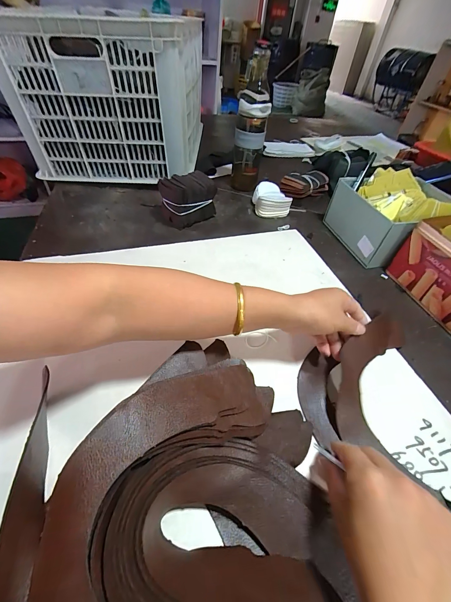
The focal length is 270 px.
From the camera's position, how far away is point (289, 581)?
219 mm

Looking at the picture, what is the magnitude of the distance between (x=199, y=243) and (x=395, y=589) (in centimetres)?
53.0

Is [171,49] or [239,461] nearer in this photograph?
[239,461]

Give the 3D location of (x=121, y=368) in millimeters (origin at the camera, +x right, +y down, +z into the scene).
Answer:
(-147, 96, 378)

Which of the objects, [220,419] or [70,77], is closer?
[220,419]

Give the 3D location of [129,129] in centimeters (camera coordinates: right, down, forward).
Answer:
(-23.0, -40.8, 63.7)

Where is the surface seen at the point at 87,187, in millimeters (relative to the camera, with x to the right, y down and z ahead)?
(-371, -305, 717)

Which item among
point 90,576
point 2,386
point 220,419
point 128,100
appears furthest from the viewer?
point 128,100

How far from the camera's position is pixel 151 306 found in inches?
10.37

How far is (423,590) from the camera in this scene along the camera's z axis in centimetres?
17.0

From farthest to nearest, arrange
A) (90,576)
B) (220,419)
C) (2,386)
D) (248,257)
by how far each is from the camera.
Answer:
1. (248,257)
2. (2,386)
3. (220,419)
4. (90,576)

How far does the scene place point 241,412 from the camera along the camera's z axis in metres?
0.289

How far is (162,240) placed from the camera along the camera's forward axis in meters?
0.562

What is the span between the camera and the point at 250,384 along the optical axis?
32.7 cm

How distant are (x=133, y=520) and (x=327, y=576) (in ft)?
0.574

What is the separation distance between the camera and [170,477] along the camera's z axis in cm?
23.8

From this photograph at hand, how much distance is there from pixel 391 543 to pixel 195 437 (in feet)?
0.540

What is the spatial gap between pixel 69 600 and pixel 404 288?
0.629 m

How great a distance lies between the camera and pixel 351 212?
62.6 cm

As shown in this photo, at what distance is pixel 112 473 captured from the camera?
216mm

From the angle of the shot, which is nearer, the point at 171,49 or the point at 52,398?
the point at 52,398

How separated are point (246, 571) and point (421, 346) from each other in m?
0.410

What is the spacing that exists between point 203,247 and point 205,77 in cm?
204.5
